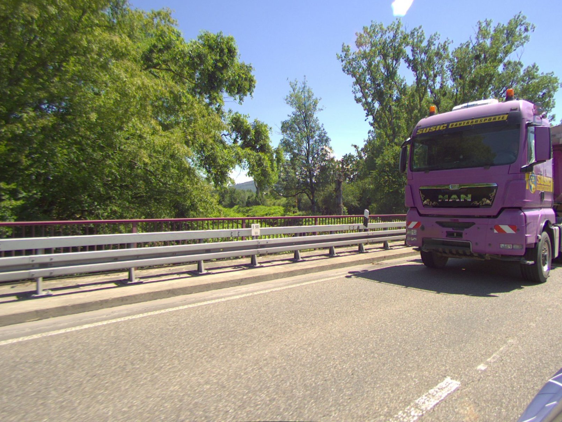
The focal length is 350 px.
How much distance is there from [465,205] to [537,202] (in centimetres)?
122

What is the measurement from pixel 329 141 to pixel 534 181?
54868mm

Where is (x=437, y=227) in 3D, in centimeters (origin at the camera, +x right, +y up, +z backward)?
(344, -35, -768)

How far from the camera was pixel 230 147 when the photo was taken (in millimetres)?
15336

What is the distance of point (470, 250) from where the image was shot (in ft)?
23.9

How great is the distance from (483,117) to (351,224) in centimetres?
418

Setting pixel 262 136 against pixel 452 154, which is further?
pixel 262 136

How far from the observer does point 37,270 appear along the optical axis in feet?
16.2

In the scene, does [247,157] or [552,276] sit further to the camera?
[247,157]

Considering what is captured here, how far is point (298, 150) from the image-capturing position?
58.5 metres

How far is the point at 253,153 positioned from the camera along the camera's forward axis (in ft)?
50.6

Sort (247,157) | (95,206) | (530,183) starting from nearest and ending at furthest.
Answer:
(530,183) → (95,206) → (247,157)

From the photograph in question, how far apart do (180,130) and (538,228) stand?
36.9ft

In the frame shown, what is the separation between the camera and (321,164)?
60.0 m

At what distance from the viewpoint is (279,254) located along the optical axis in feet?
30.6

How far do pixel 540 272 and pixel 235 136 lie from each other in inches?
532

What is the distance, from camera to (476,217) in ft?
23.1

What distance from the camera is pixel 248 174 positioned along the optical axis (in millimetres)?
14832

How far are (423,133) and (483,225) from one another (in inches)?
96.8

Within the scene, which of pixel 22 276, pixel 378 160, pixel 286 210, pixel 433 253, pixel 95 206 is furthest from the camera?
pixel 286 210

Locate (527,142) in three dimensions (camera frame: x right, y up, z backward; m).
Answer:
(5.24, 1.41, -7.42)

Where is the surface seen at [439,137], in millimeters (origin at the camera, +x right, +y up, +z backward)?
(4130, 1839, -9058)

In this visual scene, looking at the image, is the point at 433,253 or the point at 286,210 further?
the point at 286,210
